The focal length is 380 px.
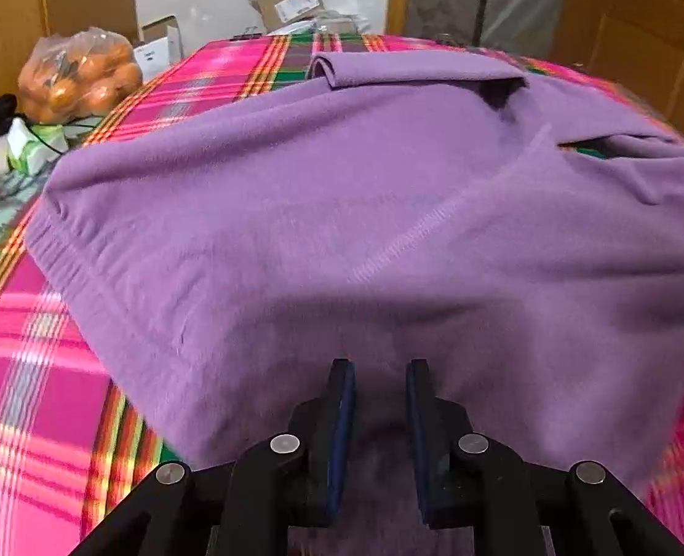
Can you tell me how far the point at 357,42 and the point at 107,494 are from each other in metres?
0.58

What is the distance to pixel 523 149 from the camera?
211 mm

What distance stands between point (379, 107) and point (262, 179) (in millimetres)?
82

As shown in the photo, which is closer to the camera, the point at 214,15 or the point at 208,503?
the point at 208,503

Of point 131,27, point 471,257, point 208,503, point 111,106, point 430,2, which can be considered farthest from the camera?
point 430,2

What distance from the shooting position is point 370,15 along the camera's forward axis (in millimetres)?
1118

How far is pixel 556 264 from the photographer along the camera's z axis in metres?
0.16

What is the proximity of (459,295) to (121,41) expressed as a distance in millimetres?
895

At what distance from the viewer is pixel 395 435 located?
119 mm

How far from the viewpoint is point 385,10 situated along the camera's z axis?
1104mm

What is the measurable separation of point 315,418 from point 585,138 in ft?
0.87

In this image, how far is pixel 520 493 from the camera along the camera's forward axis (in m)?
0.06

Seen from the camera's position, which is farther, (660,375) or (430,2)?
(430,2)

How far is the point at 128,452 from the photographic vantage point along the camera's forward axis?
116mm

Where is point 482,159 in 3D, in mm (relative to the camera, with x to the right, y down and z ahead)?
(81, -70, 204)

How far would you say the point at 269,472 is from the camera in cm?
7.1

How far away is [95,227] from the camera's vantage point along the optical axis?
172mm

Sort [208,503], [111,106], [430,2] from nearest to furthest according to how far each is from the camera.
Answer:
[208,503] → [111,106] → [430,2]

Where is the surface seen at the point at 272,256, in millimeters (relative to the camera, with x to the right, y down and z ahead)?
(-30, -9, 161)

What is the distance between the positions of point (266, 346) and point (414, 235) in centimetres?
8.2

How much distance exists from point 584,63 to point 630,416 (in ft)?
5.24

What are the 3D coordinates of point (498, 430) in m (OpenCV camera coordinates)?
(0.052, 0.053, 0.115)

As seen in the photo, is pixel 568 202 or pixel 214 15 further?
pixel 214 15
